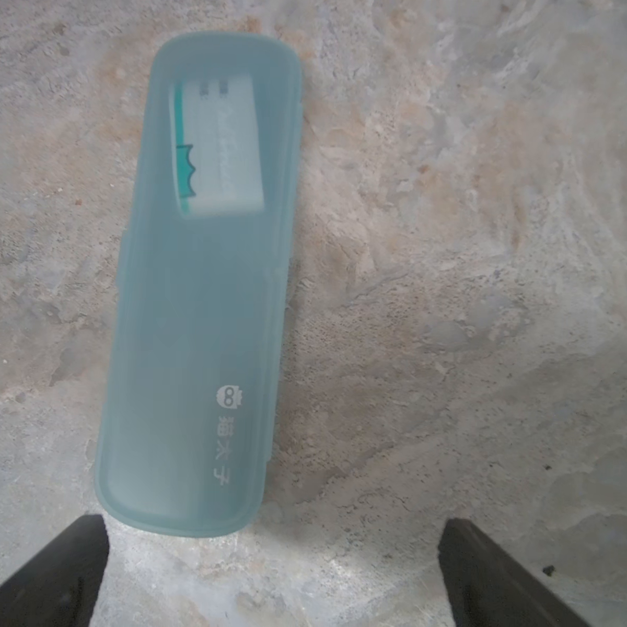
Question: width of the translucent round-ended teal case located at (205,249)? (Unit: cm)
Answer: 8.4 cm

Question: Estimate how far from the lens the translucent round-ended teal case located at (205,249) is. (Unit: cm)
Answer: 16.6 cm

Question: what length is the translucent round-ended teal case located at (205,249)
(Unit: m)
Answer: 0.231 m

